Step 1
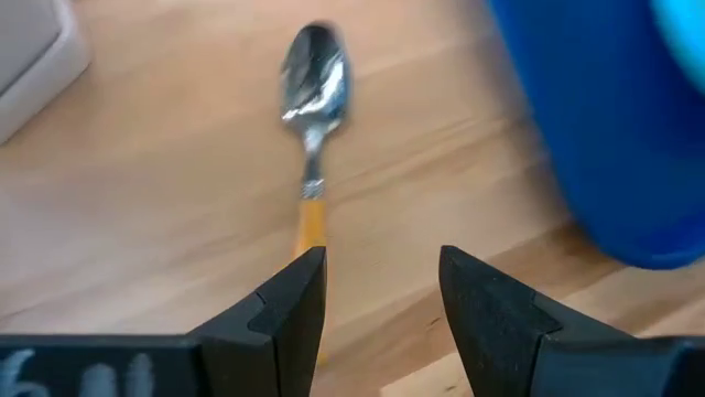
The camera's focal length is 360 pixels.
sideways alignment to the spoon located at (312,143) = left 3.6 cm
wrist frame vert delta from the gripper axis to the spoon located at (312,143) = up 1.5 cm
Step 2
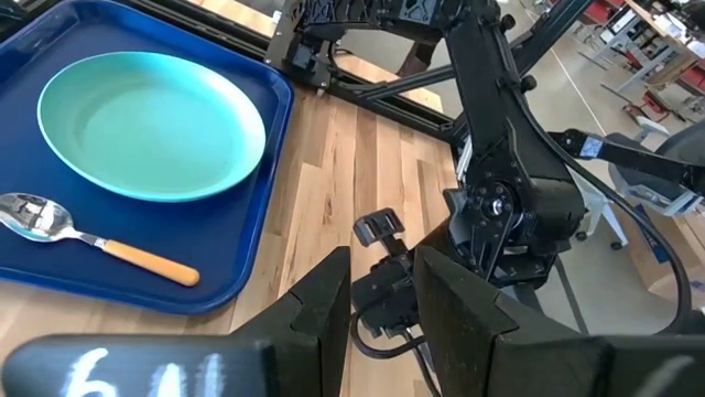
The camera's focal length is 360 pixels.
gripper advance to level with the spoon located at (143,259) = 23.2 cm
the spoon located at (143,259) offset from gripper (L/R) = left 23.3 cm
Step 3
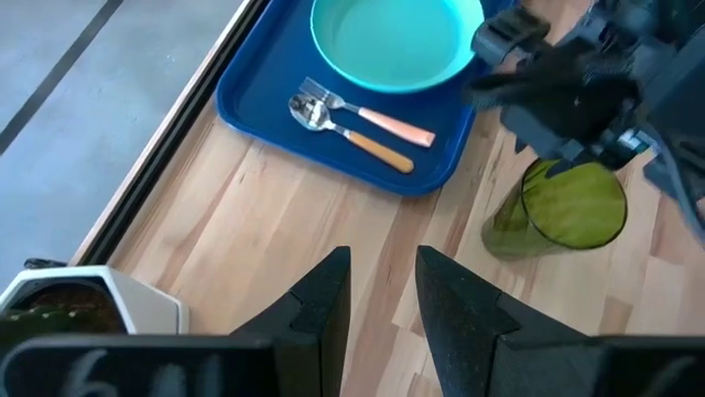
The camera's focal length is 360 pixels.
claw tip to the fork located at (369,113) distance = 41.8 cm
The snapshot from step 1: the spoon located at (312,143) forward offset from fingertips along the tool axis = 11.3 cm
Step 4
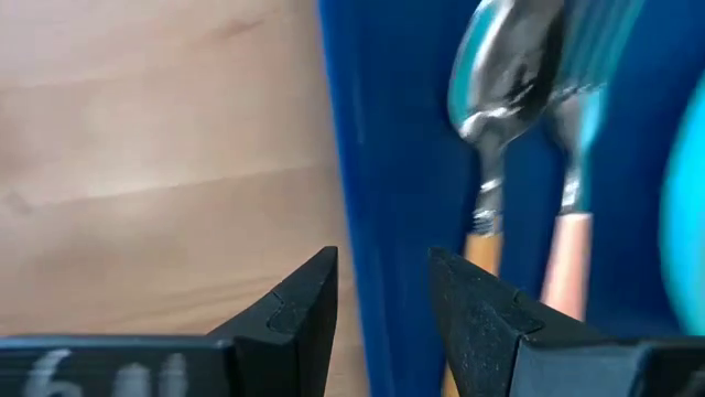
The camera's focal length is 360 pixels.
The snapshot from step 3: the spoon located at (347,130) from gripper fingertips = 40.4 cm
